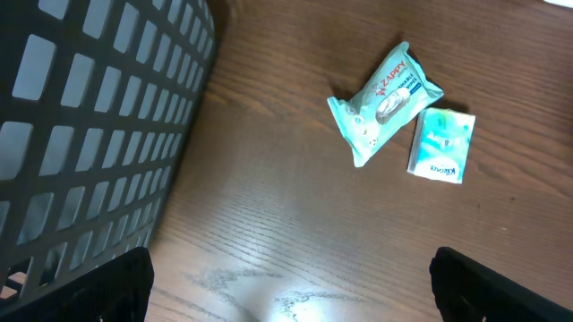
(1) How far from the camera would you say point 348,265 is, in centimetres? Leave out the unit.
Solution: 34.5
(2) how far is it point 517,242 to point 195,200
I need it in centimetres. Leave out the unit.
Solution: 38.0
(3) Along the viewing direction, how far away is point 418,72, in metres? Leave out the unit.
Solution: 0.296
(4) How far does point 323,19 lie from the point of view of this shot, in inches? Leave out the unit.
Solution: 13.3
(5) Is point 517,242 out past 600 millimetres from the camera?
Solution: no
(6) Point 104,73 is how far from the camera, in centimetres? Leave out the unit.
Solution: 15.6
